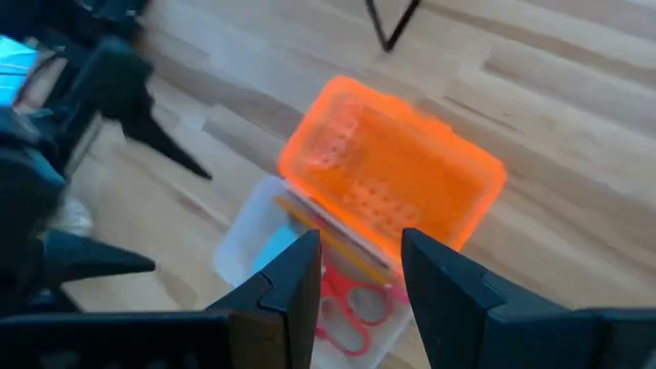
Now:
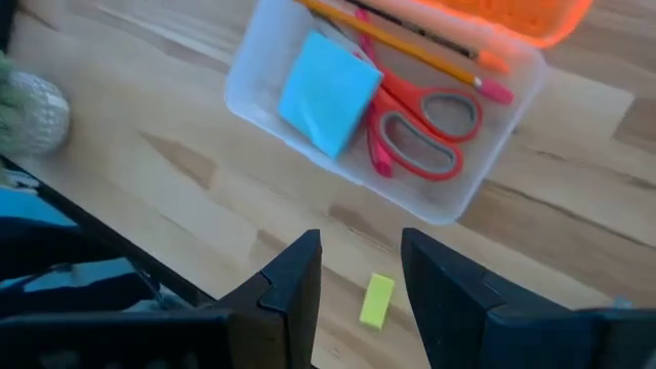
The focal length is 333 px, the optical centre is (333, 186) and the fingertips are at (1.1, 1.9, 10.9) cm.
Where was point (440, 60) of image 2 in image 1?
[364, 265]
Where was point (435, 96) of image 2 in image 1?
[358, 290]
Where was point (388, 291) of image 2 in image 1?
out of view
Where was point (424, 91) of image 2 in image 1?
[352, 284]
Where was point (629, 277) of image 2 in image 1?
out of view
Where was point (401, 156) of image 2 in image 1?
[330, 333]
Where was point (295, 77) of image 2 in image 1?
[266, 253]
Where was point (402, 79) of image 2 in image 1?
[338, 272]
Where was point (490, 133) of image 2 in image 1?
[393, 322]
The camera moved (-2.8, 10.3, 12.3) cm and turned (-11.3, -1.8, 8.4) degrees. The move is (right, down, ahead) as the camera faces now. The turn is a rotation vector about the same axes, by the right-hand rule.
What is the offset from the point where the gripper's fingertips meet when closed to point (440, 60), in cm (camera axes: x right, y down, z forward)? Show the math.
Match in image 1: (364, 265)
Lens distortion: small
With the camera's turn undone = (364, 265) rotated by (11.3, 1.8, -8.4) degrees = (380, 192)
Disparity in y = 192 - 60 = 132 px
Pixels from centre = 192 - 186 = 6 px
Depth = (focal length * move down - pixels from centre * move ahead) / disparity = (333 * 10.3 - 6 * 12.3) / 132 = (3429.9 - 73.8) / 132 = 3356.1 / 132 = 25.4 cm
Right of the camera = (x - centre x) * depth / focal length = (440 - 333) * 25.4 / 333 = 8.2 cm
Down from the camera = (y - centre y) * depth / focal length = (60 - 186) * 25.4 / 333 = -9.6 cm
From the fingertips = (right, down, depth) - fingertips = (8.2, -9.6, 25.4) - (1.1, 1.9, 10.9) = (7.1, -11.5, 14.5) cm
Between the fingers? no
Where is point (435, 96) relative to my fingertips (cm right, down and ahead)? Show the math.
Match in image 1: (358, 290)
Lens distortion: small
With the camera's turn undone = (358, 290) rotated by (11.3, 1.8, -8.4) degrees = (377, 216)
Disparity in y = 216 - 96 = 120 px
Pixels from centre = 216 - 186 = 30 px
Depth = (focal length * move down - pixels from centre * move ahead) / disparity = (333 * 10.3 - 30 * 12.3) / 120 = (3429.9 - 369) / 120 = 3060.9 / 120 = 25.5 cm
Right of the camera = (x - centre x) * depth / focal length = (435 - 333) * 25.5 / 333 = 7.8 cm
Down from the camera = (y - centre y) * depth / focal length = (96 - 186) * 25.5 / 333 = -6.9 cm
From the fingertips = (right, down, depth) - fingertips = (7.8, -6.9, 25.5) - (1.1, 1.9, 10.9) = (6.7, -8.8, 14.6) cm
Between the fingers? no
